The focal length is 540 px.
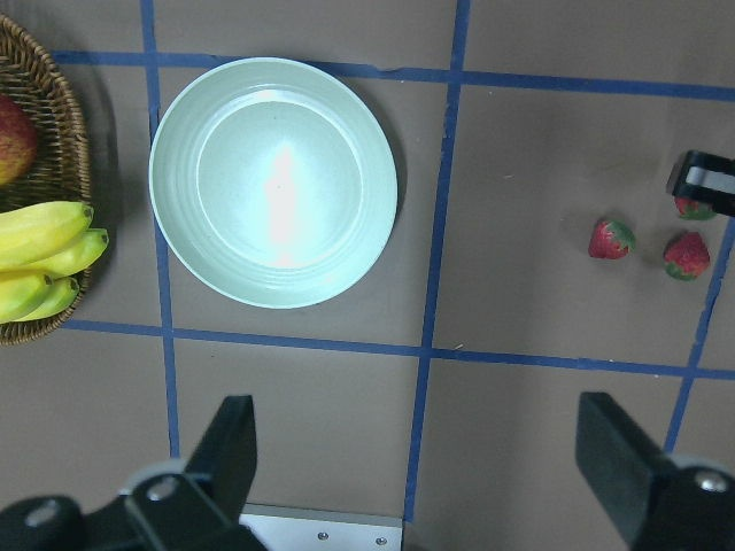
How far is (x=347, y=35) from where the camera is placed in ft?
1.318

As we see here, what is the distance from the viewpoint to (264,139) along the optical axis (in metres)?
0.423

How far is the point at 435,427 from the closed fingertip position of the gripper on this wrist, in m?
0.371

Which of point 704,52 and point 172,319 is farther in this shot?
point 172,319

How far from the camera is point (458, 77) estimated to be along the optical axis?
408 mm

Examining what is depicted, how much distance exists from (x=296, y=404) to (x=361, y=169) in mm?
232

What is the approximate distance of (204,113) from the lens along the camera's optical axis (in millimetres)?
412

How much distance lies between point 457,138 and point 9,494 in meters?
0.583

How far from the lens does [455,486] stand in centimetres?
53.2

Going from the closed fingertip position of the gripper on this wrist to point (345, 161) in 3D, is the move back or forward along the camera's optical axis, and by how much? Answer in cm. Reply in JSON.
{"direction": "forward", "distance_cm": 26.6}

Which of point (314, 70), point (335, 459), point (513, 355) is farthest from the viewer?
point (335, 459)

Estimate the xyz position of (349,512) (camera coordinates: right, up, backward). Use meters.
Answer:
(-0.028, -0.244, -0.549)

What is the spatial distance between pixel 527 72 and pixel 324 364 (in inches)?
11.77

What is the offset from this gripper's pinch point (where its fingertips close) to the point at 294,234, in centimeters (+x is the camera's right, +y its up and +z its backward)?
(-8.0, 7.1, -28.8)

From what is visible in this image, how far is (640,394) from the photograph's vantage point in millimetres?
490

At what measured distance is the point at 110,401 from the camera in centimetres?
51.8

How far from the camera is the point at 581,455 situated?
0.142 meters

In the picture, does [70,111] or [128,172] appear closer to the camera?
[70,111]

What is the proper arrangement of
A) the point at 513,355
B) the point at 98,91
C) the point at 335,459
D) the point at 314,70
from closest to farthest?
the point at 314,70 → the point at 98,91 → the point at 513,355 → the point at 335,459

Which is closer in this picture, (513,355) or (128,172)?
(128,172)

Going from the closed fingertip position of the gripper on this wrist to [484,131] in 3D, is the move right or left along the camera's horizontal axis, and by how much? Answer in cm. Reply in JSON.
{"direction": "right", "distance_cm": 7.2}

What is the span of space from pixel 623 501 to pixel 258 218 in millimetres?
373

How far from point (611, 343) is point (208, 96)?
1.293 ft

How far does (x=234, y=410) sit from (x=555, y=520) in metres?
0.510

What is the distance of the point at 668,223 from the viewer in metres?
0.439

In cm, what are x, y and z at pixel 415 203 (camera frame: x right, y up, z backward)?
(3.1, 5.8, -44.2)

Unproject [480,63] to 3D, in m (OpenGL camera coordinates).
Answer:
(0.078, 0.158, -0.404)
